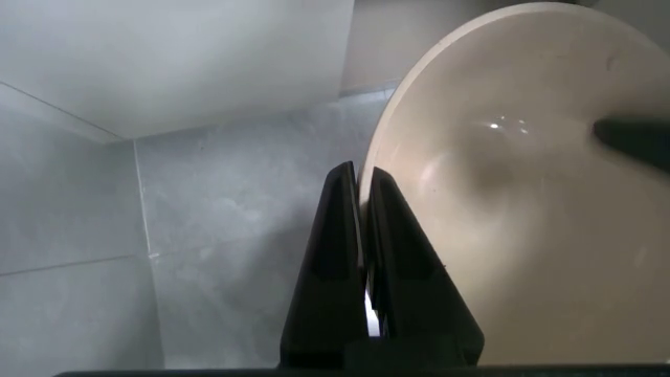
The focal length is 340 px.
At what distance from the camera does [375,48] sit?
63.2cm

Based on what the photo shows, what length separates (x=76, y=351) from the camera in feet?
1.508

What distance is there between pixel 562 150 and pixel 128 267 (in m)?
0.677

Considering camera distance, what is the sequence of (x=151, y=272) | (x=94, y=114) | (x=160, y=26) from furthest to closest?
(x=151, y=272)
(x=94, y=114)
(x=160, y=26)

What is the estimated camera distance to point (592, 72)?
13.5cm

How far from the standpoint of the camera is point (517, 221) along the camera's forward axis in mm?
170

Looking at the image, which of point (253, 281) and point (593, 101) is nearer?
point (593, 101)

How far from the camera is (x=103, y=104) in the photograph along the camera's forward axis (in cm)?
46.4

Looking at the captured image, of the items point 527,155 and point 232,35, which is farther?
point 232,35

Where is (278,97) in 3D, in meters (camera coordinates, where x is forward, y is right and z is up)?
(0.574, -0.091, 0.159)

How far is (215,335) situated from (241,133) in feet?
1.358

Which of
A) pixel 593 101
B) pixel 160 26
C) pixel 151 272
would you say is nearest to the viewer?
pixel 593 101

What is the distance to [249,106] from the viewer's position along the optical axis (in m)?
0.584

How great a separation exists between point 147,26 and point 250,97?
0.746 feet

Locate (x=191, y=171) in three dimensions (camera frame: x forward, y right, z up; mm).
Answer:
(694, -289, 43)

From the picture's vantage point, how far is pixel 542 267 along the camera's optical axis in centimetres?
16.3

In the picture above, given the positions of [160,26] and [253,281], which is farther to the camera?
[253,281]

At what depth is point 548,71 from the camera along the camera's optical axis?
0.459ft

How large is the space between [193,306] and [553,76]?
28.12 inches

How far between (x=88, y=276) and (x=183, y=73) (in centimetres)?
33.8

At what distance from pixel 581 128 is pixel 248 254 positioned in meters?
0.633

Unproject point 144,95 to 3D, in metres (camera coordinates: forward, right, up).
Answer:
(0.466, -0.258, 0.133)

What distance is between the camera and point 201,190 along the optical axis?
2.278 ft
